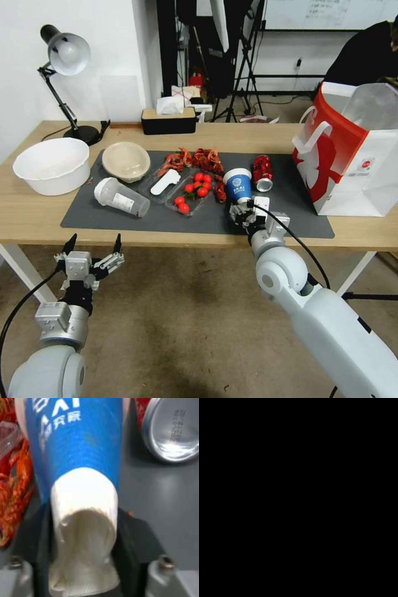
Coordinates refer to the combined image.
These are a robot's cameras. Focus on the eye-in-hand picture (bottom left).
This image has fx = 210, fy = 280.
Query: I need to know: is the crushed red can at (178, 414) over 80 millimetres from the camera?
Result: Yes
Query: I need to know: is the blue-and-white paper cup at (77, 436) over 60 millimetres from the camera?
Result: Yes
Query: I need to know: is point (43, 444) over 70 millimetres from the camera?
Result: Yes
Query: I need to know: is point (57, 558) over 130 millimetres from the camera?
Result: No
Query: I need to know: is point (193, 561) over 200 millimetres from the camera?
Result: No
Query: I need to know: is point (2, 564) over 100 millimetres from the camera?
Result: Yes
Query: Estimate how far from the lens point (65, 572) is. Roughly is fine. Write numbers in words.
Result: One hundred eight millimetres
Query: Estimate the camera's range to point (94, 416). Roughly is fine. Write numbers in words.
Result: One hundred seven millimetres
